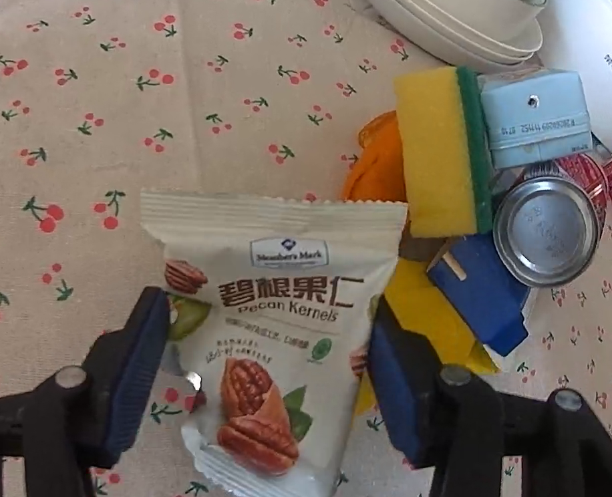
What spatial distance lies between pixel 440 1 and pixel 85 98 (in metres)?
0.212

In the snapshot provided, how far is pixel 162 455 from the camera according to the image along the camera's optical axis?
130 millimetres

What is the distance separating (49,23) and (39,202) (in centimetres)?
10.8

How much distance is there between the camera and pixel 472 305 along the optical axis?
0.170m

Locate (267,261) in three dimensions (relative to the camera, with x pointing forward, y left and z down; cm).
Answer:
(11.7, 1.1, 0.4)

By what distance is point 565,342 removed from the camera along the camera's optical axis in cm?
21.4

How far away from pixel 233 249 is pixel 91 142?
9.3cm

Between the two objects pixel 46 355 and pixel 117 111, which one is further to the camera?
pixel 117 111

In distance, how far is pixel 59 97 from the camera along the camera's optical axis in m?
0.155

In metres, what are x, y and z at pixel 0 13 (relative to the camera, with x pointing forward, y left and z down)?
(0.152, 0.168, -0.126)

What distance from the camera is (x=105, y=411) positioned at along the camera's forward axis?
0.068 m

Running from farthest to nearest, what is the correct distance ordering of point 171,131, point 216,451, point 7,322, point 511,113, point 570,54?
point 570,54
point 171,131
point 511,113
point 7,322
point 216,451

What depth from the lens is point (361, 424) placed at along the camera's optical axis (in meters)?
0.162

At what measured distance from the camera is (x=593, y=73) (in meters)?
0.278

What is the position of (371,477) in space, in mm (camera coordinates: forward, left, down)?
(155, -30, 99)

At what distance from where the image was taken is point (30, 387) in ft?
0.388

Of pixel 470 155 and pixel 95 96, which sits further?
pixel 95 96

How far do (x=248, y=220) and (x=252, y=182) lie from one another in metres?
0.066

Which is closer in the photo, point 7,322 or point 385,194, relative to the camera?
point 7,322

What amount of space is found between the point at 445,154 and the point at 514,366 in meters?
0.137

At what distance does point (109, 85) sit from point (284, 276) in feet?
0.423

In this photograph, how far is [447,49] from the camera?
0.236m

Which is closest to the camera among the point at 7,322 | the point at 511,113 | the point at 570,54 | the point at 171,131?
the point at 7,322
